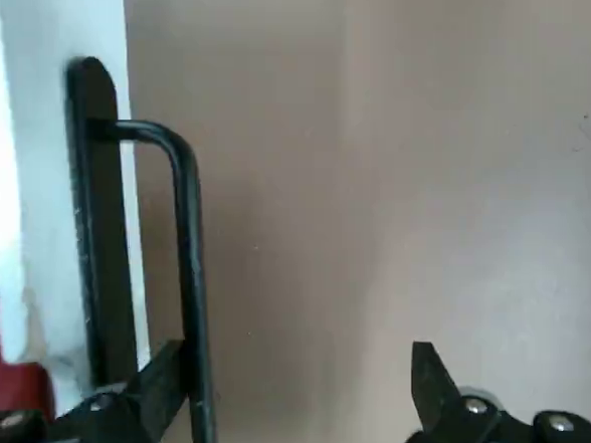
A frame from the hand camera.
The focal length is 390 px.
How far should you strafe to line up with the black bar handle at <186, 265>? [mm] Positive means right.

-34

